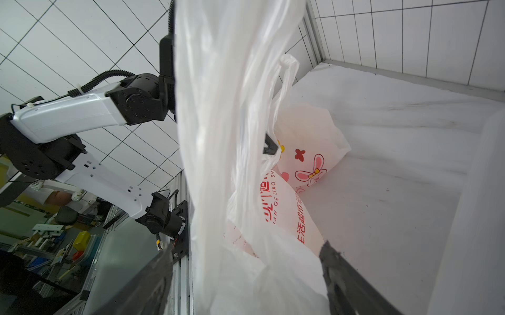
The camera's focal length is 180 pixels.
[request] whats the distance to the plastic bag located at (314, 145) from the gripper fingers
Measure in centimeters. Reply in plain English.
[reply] 31.2 cm.
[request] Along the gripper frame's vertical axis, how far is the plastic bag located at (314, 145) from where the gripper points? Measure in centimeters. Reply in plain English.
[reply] It's 5.3 cm down in the gripper's frame.
